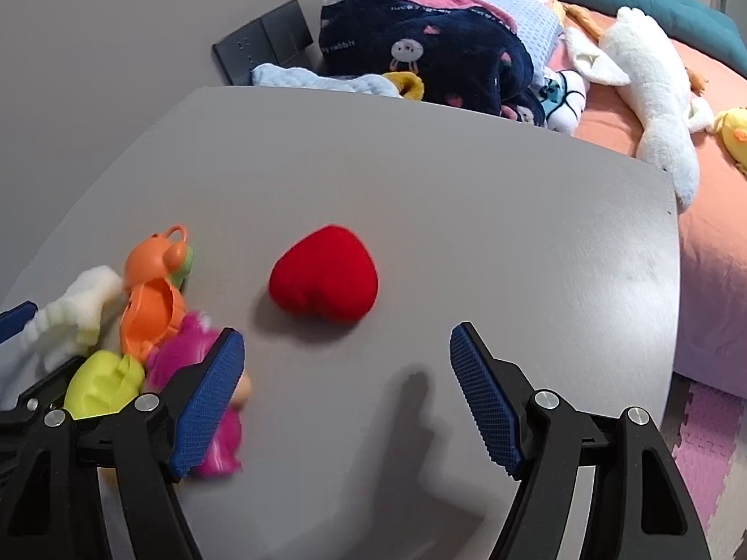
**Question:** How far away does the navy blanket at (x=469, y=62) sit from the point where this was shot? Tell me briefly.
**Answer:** Roughly 34.1 cm.

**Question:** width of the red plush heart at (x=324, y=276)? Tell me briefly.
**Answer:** Approximately 4.4 cm.

